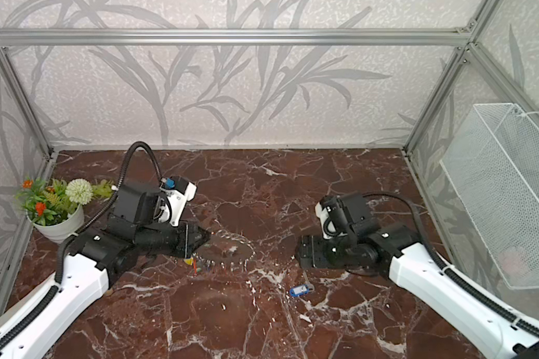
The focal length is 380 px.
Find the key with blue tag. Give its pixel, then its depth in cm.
(303, 289), 92.6 cm
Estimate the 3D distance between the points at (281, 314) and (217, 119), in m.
0.61
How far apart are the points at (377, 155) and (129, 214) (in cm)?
92.6
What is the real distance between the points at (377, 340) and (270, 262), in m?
0.29
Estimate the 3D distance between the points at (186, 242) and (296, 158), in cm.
66.3
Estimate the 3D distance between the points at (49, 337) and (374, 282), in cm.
76.5
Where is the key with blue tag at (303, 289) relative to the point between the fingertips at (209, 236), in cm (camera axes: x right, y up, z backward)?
22.6, -15.2, -15.7
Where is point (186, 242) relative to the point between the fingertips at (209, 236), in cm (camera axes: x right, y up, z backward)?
-3.9, 0.3, 10.2
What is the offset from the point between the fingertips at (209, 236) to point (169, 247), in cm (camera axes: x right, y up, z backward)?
-7.0, -0.7, 9.5
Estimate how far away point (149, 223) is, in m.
0.63
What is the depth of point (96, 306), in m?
0.91
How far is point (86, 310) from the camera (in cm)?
89.8
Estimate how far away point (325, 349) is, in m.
0.85
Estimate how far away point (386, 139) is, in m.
1.28
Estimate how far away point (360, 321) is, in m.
0.88
